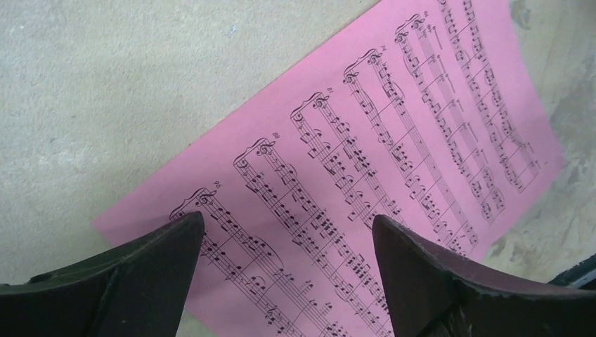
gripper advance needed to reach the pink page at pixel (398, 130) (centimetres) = 7
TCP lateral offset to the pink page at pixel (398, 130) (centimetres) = right 7
